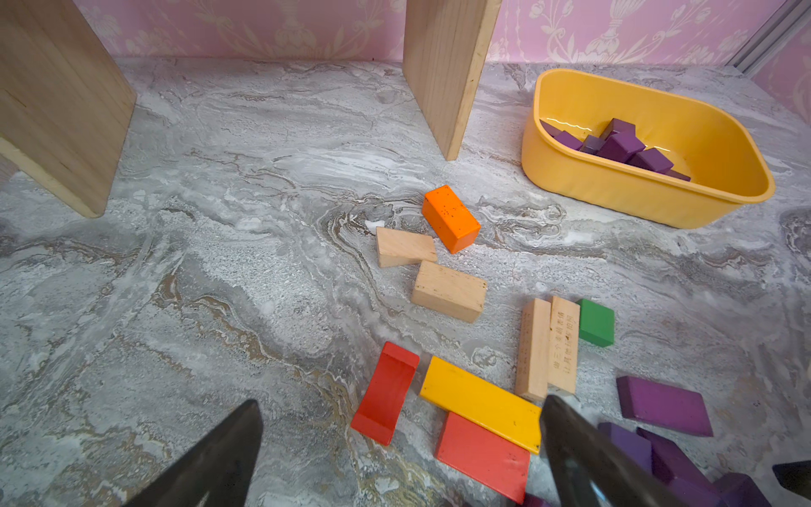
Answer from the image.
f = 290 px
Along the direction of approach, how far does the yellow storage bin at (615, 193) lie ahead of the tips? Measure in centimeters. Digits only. 24.1
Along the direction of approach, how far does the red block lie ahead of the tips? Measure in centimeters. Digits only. 5.1
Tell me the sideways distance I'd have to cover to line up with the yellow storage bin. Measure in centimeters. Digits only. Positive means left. -23.4
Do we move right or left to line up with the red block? right
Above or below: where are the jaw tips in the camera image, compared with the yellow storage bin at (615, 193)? below
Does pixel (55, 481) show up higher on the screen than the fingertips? no
